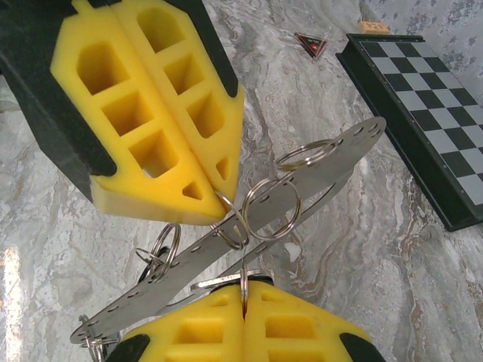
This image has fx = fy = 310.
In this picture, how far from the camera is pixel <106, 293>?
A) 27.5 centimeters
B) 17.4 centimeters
A
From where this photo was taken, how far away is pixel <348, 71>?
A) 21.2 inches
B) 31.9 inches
A
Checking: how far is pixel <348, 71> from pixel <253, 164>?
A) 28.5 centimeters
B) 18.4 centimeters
A
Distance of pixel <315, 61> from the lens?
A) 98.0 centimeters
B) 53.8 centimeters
B
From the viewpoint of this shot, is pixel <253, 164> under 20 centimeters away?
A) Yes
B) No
B
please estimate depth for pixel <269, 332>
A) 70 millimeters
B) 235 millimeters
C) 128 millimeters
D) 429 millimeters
A
